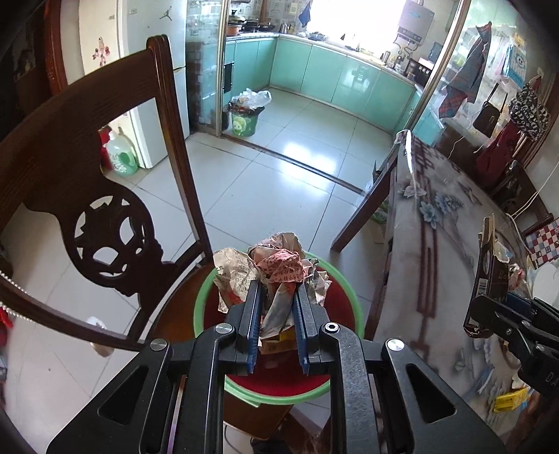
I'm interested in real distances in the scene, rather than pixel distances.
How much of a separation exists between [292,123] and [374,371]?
2.087m

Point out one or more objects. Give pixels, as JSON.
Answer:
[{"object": "pack", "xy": [489, 269]}, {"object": "dark wooden chair", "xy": [87, 196]}]

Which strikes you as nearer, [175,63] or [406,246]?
[406,246]

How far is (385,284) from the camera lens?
31.2 centimetres

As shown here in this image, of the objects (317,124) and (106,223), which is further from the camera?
(317,124)

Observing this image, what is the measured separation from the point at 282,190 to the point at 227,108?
80.7 centimetres

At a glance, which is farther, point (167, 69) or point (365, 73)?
point (365, 73)

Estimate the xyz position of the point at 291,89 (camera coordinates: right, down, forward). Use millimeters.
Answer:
(210, -1782, 2302)

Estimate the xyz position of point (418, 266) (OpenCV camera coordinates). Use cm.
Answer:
(22.0, 5.7, 27.3)

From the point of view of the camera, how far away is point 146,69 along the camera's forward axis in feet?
0.634

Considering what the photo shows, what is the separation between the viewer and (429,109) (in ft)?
2.611

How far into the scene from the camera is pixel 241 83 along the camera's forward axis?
71.50 inches

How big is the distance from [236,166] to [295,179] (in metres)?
0.410

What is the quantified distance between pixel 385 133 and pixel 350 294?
2.561 m

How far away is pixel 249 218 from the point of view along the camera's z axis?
118.5 centimetres

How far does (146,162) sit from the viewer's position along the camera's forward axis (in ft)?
4.012

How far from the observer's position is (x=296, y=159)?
154.1cm

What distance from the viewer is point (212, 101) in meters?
1.368
